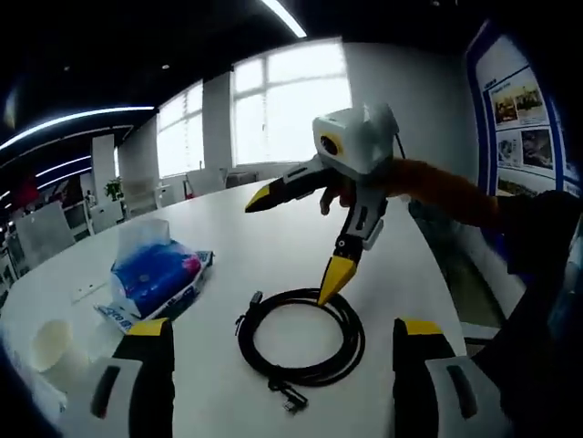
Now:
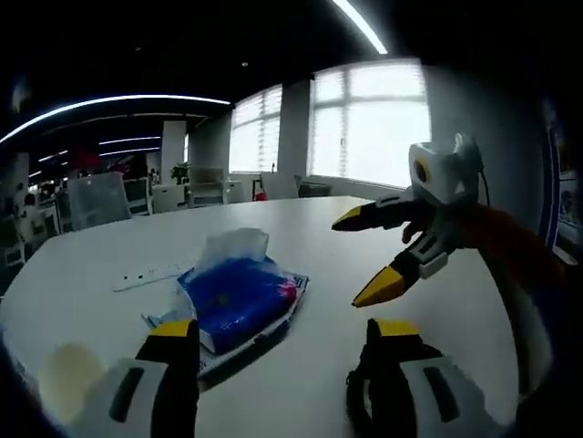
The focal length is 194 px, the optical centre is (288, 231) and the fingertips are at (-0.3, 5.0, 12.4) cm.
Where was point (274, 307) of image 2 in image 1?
[181, 276]
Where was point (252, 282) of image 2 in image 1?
[163, 261]
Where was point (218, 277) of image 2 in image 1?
[138, 262]
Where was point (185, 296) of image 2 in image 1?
[116, 279]
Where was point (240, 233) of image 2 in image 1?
[146, 224]
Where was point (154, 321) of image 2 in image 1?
[104, 310]
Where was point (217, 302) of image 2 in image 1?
[138, 280]
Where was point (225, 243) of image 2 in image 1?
[136, 234]
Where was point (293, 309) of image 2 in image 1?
[199, 278]
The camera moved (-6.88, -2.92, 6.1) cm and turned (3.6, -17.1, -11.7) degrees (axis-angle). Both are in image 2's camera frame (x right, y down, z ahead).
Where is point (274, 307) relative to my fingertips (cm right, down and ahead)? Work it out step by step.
In image 1: (181, 276)
Lens distortion: large, but it mostly cancels out here
With the camera's turn undone = (181, 276) rotated by (-3.6, 17.1, 11.7) degrees = (239, 268)
Parallax in y = 268 - 307 = -39 px
Pixels from centre = 268 - 231 = 37 px
Depth = (focal length · move down - pixels from centre · move ahead) / parallax = (194 · (-2.92) - 37 · 6.1) / (-39) = (-566.48 - 225.7) / (-39) = -792.18 / (-39) = 20.3 cm
Right of the camera ≈ -1.6 cm
Down from the camera ≈ 8.3 cm
From the fingertips = (right, down, depth) - fingertips = (-1.6, 8.3, 20.3) - (-0.3, 5.0, 12.4) = (-1.3, 3.3, 7.9) cm
Between the fingers? no
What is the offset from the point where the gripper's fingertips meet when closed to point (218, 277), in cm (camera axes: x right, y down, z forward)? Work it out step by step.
In image 1: (138, 262)
Lens distortion: too large to triangulate
Depth by eye ≈ 19.2 cm
Right of the camera ≈ -7.5 cm
Down from the camera ≈ 4.9 cm
From the fingertips = (right, down, depth) - fingertips = (-7.5, 4.9, 19.2) - (-0.3, 5.0, 12.4) = (-7.2, -0.1, 6.8) cm
Between the fingers? no
